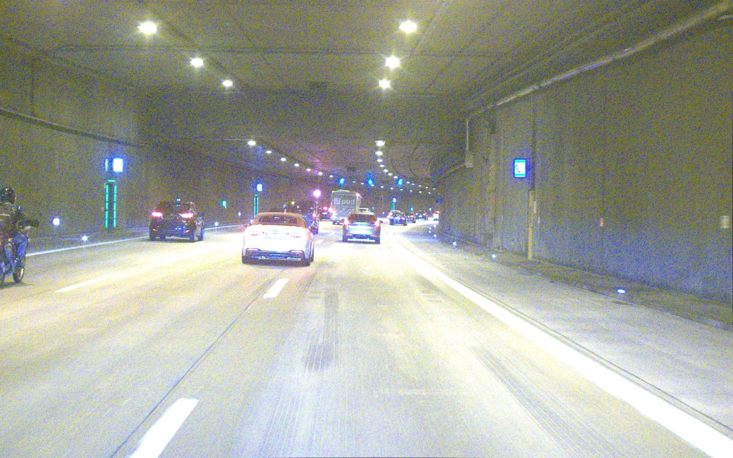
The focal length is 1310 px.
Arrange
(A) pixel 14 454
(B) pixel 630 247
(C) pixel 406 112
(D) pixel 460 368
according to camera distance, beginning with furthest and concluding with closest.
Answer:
(C) pixel 406 112 > (B) pixel 630 247 > (D) pixel 460 368 > (A) pixel 14 454

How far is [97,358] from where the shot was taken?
1294 cm

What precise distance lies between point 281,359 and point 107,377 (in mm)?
2017

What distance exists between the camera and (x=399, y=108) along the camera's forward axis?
65.4 meters

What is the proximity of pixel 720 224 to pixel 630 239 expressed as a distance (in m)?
7.20

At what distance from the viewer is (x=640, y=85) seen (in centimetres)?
2827

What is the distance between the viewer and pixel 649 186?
27282 mm

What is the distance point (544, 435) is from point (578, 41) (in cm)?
2441

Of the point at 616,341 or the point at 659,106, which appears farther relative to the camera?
the point at 659,106

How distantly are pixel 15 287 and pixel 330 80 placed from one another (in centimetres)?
3567

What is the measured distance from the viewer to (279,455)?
8.08 m

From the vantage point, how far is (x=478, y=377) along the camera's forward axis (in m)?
12.0

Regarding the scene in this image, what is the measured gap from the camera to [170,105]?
6561 cm

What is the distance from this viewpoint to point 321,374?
12040 mm

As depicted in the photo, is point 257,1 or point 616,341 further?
point 257,1

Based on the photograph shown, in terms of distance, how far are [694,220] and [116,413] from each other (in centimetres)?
1625

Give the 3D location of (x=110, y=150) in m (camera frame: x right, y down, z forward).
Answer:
(-10.23, -2.94, 52.76)

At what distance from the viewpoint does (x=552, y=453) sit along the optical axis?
817 centimetres

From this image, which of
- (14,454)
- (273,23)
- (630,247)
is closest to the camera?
(14,454)

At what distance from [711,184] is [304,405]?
14.3 meters

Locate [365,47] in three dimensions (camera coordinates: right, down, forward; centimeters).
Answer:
(6, -555, 4128)

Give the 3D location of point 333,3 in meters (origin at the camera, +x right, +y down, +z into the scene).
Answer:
(-0.70, -5.07, 30.27)
